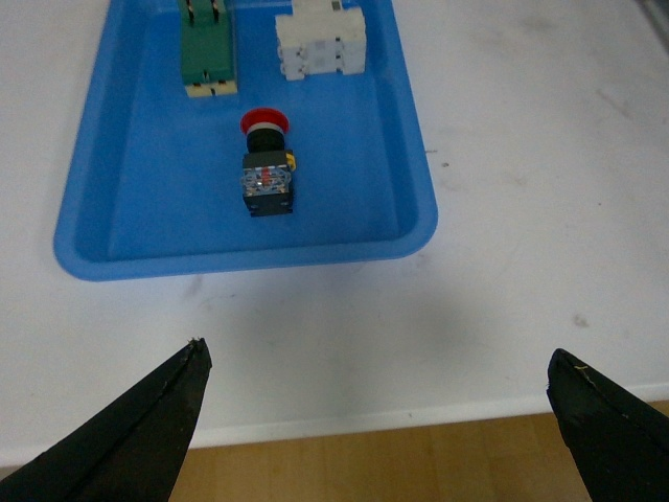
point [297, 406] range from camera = 26.4 cm
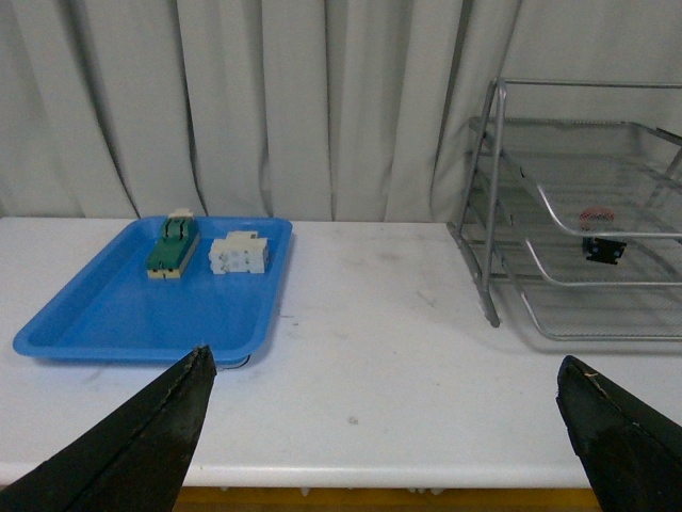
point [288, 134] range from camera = 65.9 cm
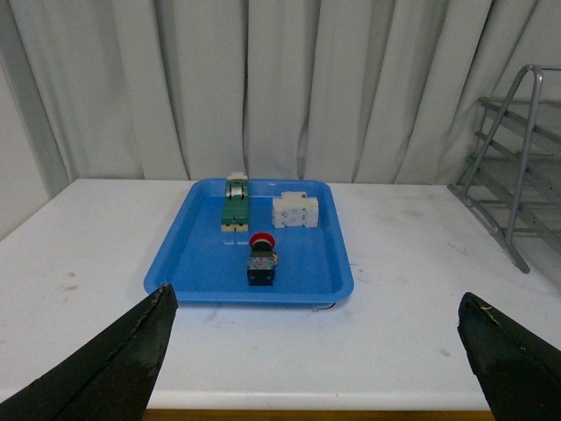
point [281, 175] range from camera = 74.0 cm
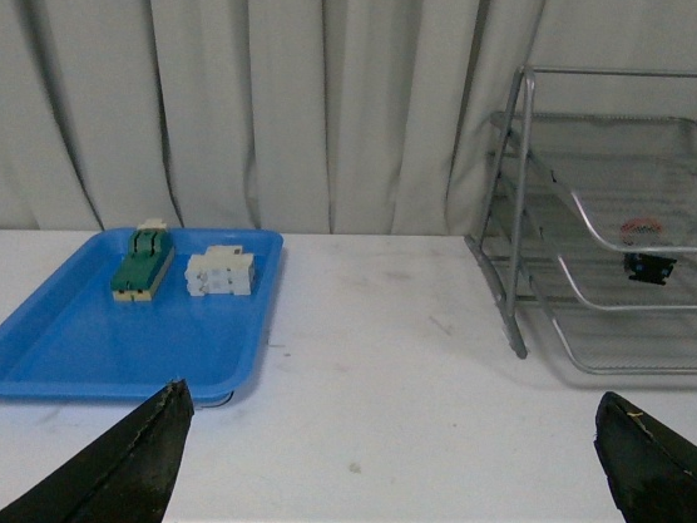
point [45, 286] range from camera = 56.4 cm
